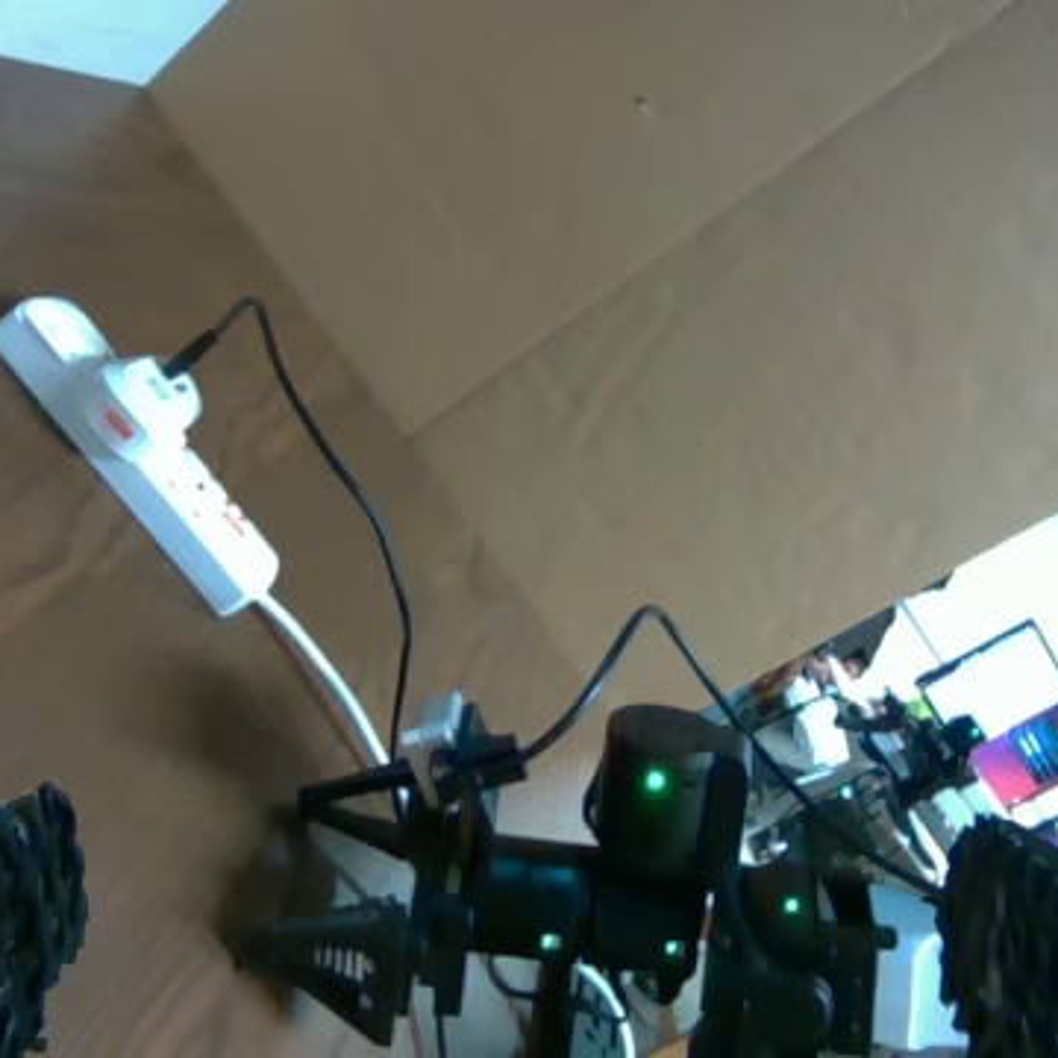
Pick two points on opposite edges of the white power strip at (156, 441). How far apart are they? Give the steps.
Real span ≈ 20.6 cm
Endpoints: (35, 298), (272, 579)
Span in pixels = √((272 − 35)² + (579 − 298)²) = 368 px
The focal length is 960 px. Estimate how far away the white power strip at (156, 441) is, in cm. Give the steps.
Distance = focal length × real span ÷ span in pixels = 960 × 20.6 ÷ 368 = 53.7 cm
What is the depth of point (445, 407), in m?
0.96
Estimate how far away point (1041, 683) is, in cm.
330.0
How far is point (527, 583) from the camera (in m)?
1.01
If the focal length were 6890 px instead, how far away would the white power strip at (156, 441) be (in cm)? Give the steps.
Distance = focal length × real span ÷ span in pixels = 6890 × 20.6 ÷ 368 = 385.7 cm
